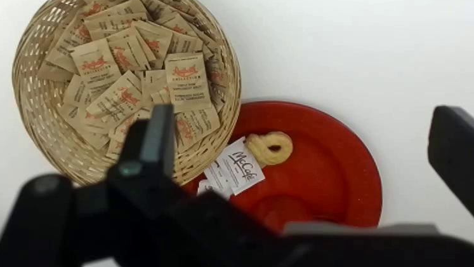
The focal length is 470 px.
Of two statements, 'the red plate located at 320,187 is left of the centre' and 'the red plate located at 320,187 is right of the centre', which is true, the first or the second?
The second.
Does the red plate located at 320,187 appear somewhere other than right of the photo's centre?
No.
